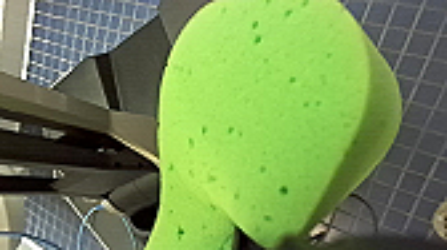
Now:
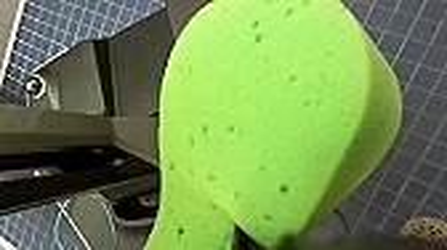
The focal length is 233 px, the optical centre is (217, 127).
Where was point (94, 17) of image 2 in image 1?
[96, 31]
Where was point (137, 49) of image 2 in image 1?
[137, 59]
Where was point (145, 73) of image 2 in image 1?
[147, 82]
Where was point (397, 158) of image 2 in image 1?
[422, 140]
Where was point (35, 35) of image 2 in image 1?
[46, 56]
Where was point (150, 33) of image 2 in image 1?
[148, 41]
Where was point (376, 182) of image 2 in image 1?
[402, 166]
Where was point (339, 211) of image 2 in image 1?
[364, 200]
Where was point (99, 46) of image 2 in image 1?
[101, 62]
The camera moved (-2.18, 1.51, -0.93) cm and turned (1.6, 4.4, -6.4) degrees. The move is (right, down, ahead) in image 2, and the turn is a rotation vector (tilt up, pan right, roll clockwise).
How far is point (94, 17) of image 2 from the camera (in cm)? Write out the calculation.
Match in image 1: (96, 31)
Lens distortion: small
Corrected for the turn = (96, 31) rotated by (-1.6, -4.4, 6.4) degrees = (86, 20)
Disparity in x = 86 - 94 = -8 px, too small to triangulate
Estimated depth ≈ 84.0 cm
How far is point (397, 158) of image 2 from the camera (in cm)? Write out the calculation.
Match in image 1: (422, 140)
Lens distortion: small
Corrected for the turn = (422, 140) rotated by (-1.6, -4.4, 6.4) degrees = (390, 166)
Disparity in y = 166 - 158 = 8 px, too small to triangulate
Estimated depth ≈ 59.1 cm
